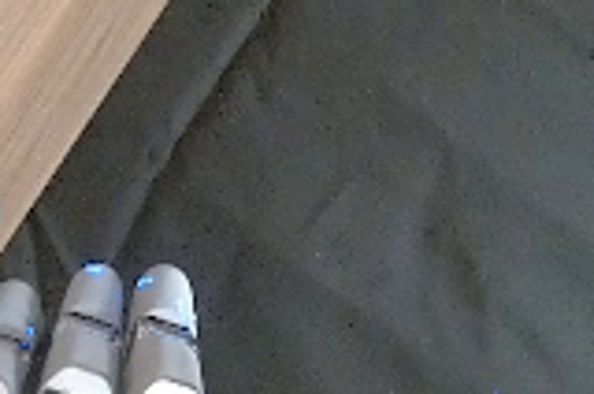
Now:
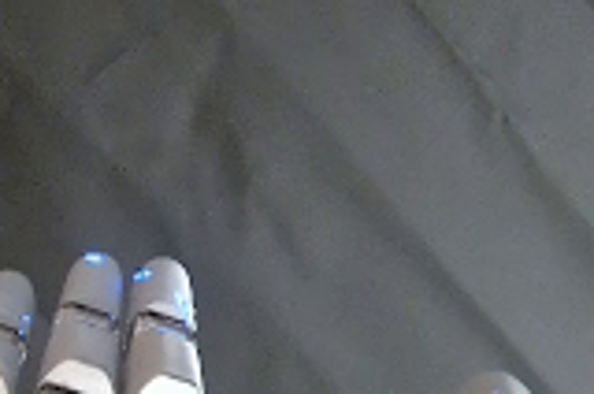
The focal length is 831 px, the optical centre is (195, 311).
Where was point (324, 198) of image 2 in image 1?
[571, 298]
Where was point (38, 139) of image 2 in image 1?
[267, 290]
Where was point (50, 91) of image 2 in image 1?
[272, 240]
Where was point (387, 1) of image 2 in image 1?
out of view
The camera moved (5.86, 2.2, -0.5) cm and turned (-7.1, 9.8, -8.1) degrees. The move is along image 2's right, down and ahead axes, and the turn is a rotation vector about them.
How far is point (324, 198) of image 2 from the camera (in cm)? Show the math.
Match in image 1: (571, 298)
Lens distortion: small, but non-square pixels can throw off triangulation
Depth ~ 53.2 cm
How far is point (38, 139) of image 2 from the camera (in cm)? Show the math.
Match in image 1: (267, 290)
Lens distortion: small, but non-square pixels can throw off triangulation
Depth ~ 50.6 cm
